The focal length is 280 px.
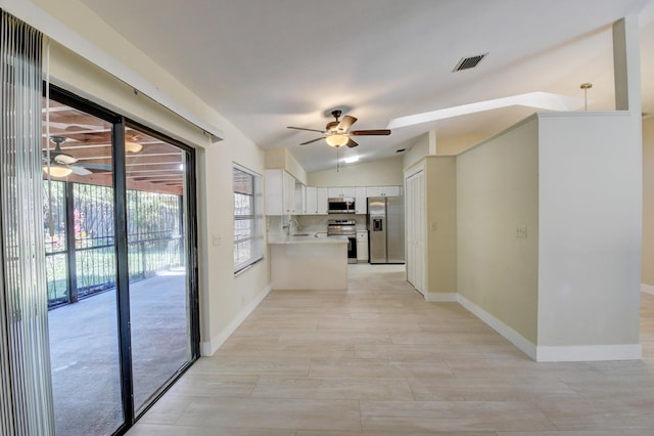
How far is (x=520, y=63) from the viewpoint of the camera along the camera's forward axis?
285 centimetres

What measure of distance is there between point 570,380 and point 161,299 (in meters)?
3.53

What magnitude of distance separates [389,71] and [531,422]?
2.88 meters

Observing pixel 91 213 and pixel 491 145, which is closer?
pixel 91 213

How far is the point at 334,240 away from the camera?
492 centimetres

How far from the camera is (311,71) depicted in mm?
2336

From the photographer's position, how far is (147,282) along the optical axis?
7.45ft

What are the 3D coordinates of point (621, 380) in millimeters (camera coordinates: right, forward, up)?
(2354, 2199, -1293)

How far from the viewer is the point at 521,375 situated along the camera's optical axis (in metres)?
2.29

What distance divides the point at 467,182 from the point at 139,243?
12.9 ft

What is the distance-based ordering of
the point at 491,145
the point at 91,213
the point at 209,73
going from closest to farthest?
the point at 91,213 < the point at 209,73 < the point at 491,145

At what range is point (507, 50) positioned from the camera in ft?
8.28

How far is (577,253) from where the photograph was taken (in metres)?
2.48

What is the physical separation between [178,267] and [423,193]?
11.9 ft

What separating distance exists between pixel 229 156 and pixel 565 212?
135 inches

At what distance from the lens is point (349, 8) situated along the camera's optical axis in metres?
1.70

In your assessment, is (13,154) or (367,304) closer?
(13,154)

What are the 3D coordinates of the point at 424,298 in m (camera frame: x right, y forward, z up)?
(1.57, 4.42, -1.29)

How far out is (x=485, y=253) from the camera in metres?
3.42

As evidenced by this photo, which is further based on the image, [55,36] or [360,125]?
[360,125]

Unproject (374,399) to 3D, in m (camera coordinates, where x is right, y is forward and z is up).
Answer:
(0.35, 2.03, -1.34)

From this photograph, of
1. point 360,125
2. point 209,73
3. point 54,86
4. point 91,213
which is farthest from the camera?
point 360,125

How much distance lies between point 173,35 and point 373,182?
21.2 ft
